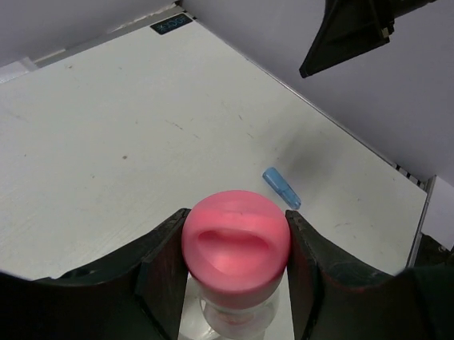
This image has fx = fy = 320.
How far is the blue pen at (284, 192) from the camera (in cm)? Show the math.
True size ≈ 8.7 cm
Endpoints: (266, 169), (298, 208)
Apparent size = √((298 - 266)² + (208 - 169)²) = 50 px
Distance from the camera = focal length × true size / apparent size = 320 × 8.7 / 50 = 55.7 cm
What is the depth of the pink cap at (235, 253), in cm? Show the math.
True size ≈ 4.7 cm
Endpoints: (235, 191), (235, 308)
Apparent size = 308 - 191 = 117 px
Distance from the camera = focal length × true size / apparent size = 320 × 4.7 / 117 = 12.9 cm
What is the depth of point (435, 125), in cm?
66.0
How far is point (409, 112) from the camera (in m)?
0.668
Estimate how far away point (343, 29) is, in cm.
31.5
